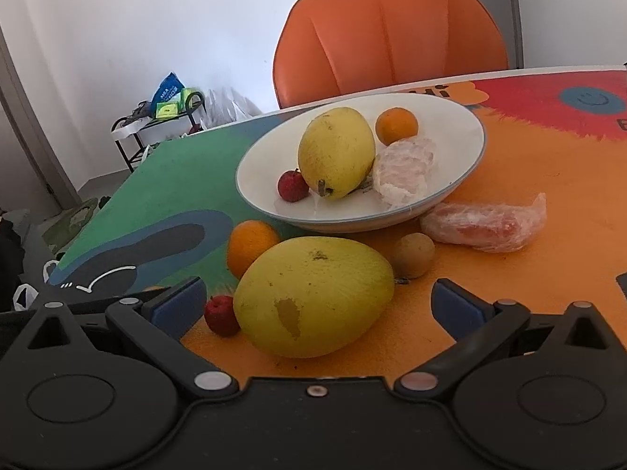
**Looking at the small red fruit located at (292, 185), would the big yellow fruit located at (314, 295) have to come closer to the camera or go farther from it to end up there?**
farther

**On the image's horizontal axis, does the small round brown fruit located at (413, 255) fall left or right of the big yellow fruit located at (314, 295)?**
right

**Say whether the small round brown fruit located at (413, 255) appears up or down from the yellow pear-like fruit located at (338, 153) in the image.**
down

**Does the yellow pear-like fruit located at (338, 153) measure less than 0.037 m in width?**
nope

